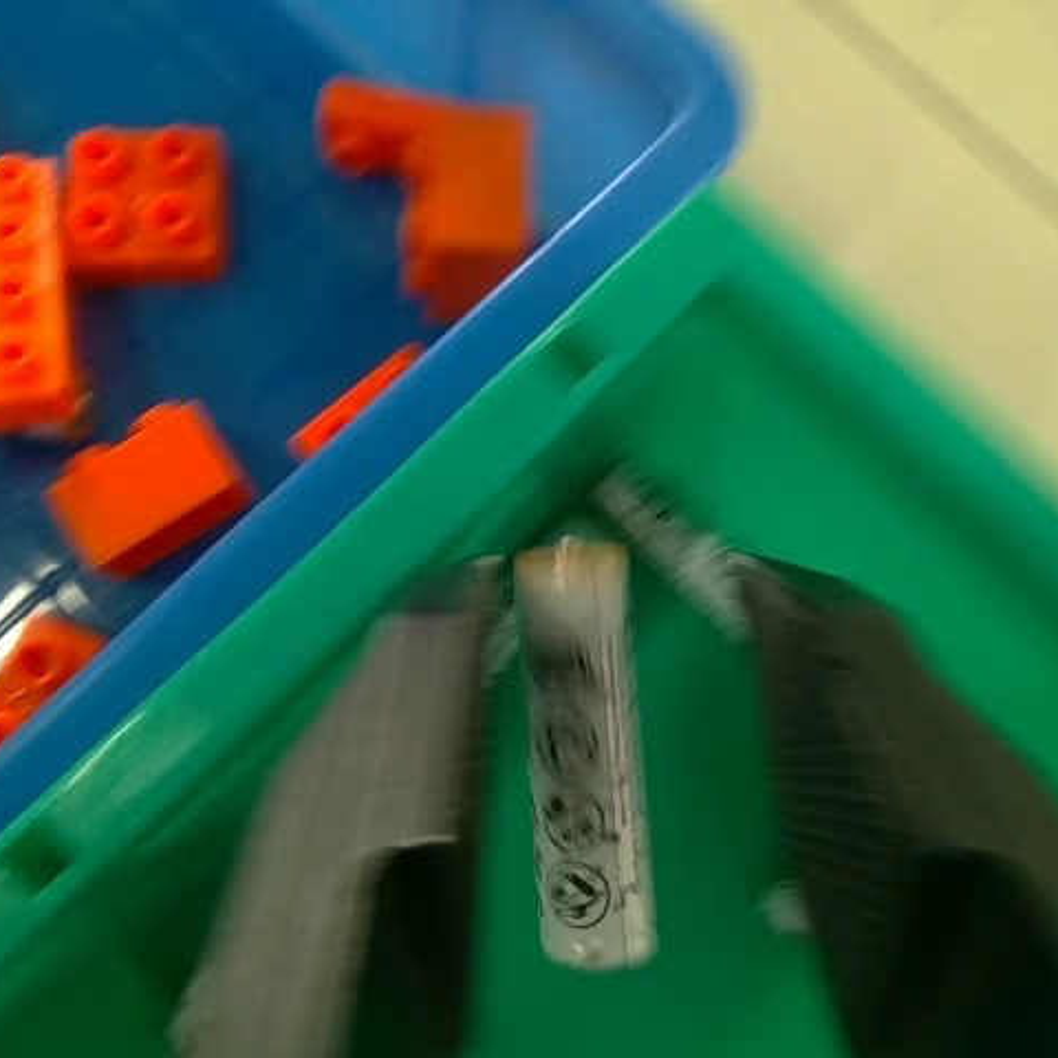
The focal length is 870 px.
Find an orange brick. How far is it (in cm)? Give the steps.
Position in the image: (133, 501)
Endpoints: (69, 538), (223, 443)
Apparent size = sqrt((223 - 69)^2 + (538 - 443)^2) = 181 px
Actual size: about 3.2 cm
Distance from the camera = focal length * actual size / apparent size = 870 * 3.2 / 181 = 15.4 cm
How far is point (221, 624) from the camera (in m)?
0.102
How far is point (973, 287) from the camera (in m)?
0.206
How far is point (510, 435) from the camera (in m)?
0.104
